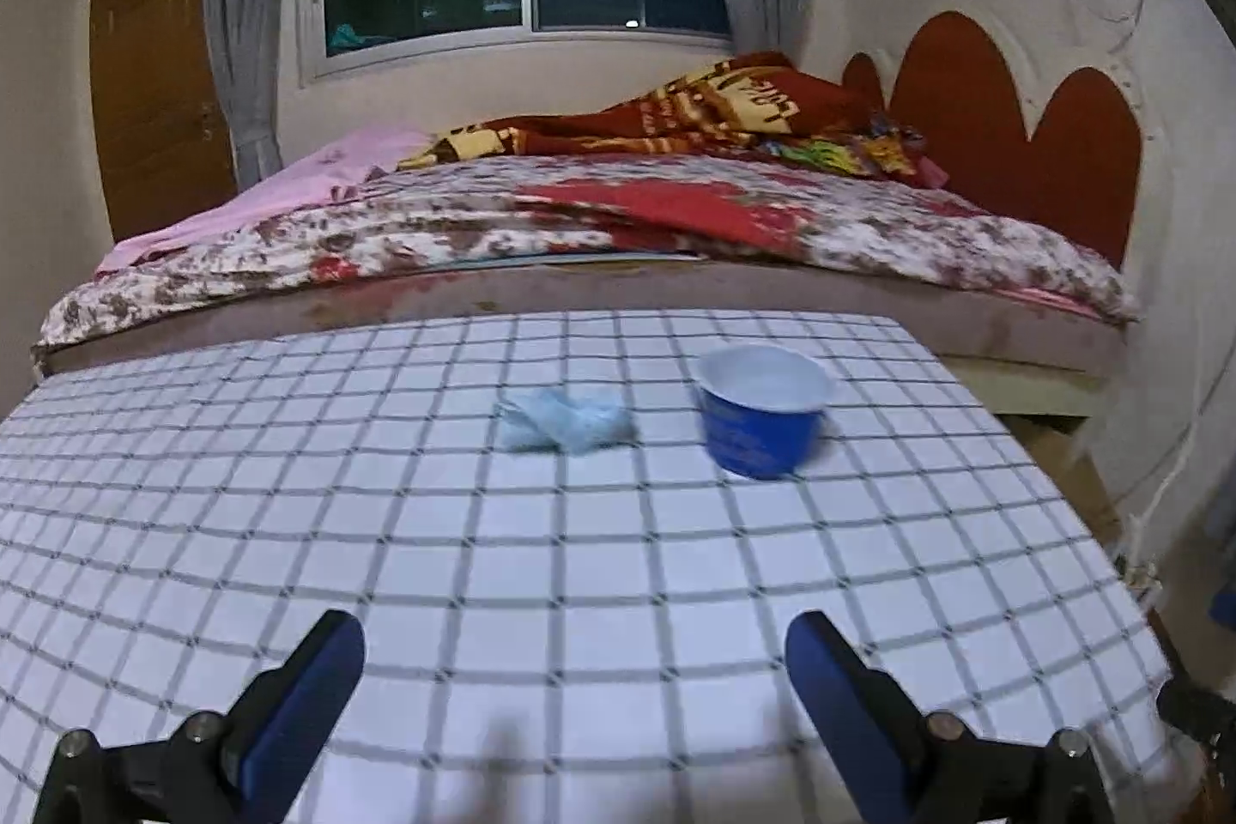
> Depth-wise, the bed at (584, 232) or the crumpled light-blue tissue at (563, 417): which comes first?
The crumpled light-blue tissue.
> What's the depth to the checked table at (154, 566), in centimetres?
24.1 centimetres.
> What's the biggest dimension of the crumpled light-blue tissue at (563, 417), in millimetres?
81 millimetres.
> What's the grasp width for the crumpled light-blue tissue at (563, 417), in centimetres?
3.5 centimetres.
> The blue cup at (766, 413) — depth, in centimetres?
25.8 centimetres.
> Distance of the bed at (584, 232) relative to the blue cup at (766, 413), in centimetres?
34.8 centimetres.
